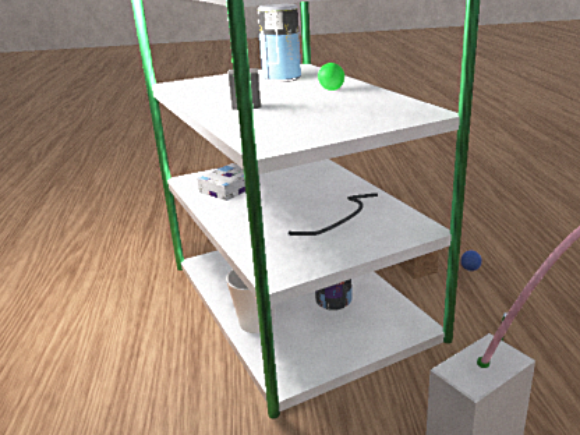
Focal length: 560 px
Prompt: Give the depth of the ball near [331, 77] relative to the camera.
Response: Approximately 0.859 m.

Prompt: Which one is more distant from the lens: the spot at [393, 328] or the spot at [446, 166]?
Response: I'd go with the spot at [446, 166].

Prompt: Of the two, the spot at [120, 105] and the spot at [216, 324], which one is farther back?
Response: The more distant is the spot at [120, 105].

Prompt: Looking at this photo, what's the depth of the spot at [24, 113]?
Response: 2.336 m.

Prompt: How distant is the ball near [331, 77] from the spot at [24, 113]?
Response: Looks like 1.875 m.

